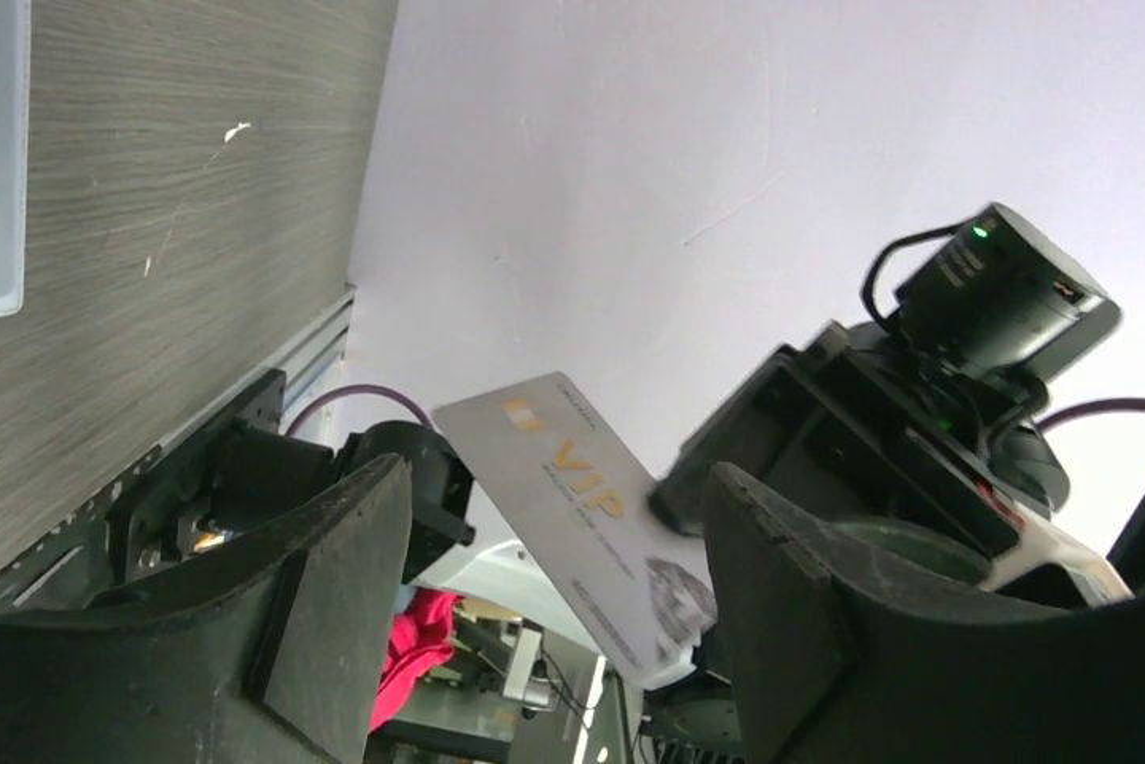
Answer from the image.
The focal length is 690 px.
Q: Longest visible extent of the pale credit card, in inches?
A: roughly 3.4 inches
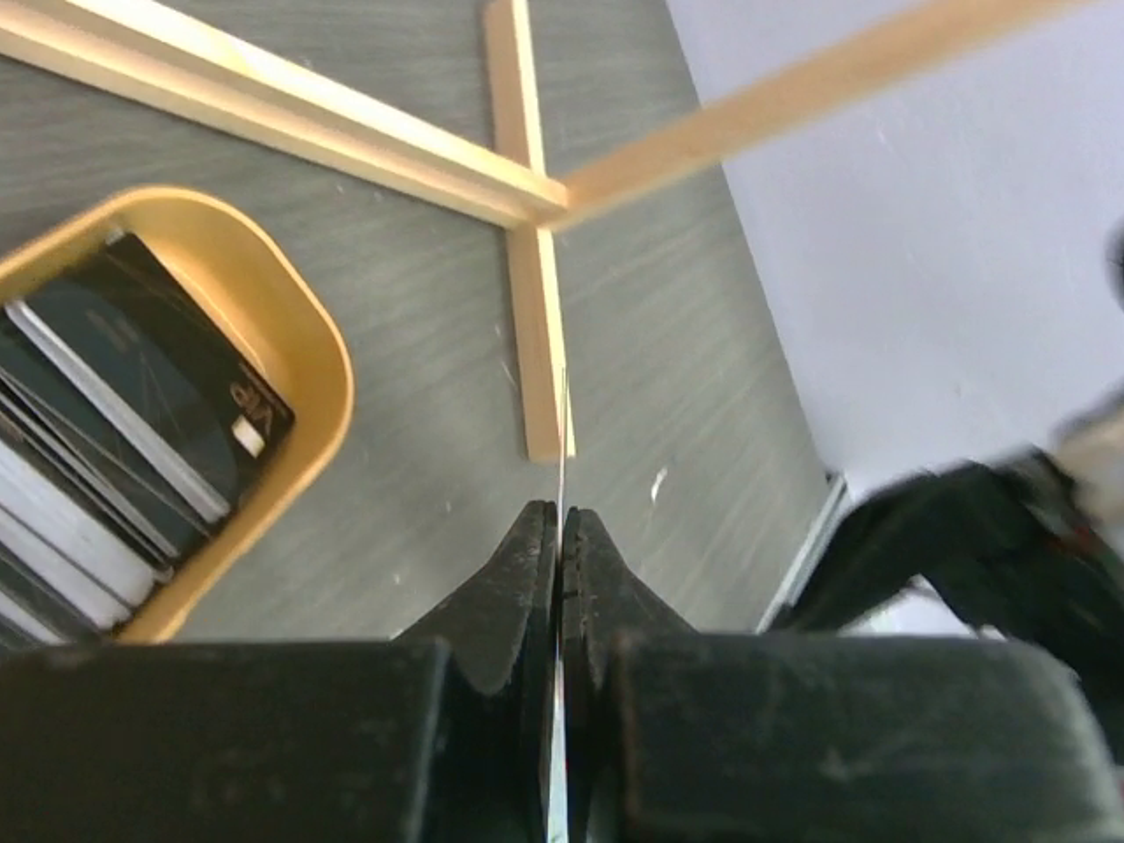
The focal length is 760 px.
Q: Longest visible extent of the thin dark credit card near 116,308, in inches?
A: roughly 3.2 inches
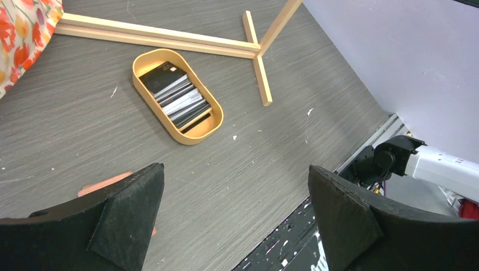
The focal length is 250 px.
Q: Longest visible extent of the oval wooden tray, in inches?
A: roughly 7.6 inches
